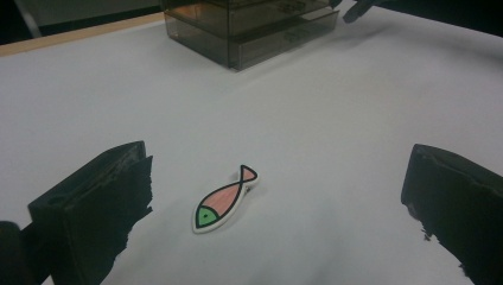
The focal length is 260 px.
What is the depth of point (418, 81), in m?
0.32
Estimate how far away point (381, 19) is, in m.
0.50
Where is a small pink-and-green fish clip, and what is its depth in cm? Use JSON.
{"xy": [223, 198], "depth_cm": 17.1}
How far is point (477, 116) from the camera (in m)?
0.27
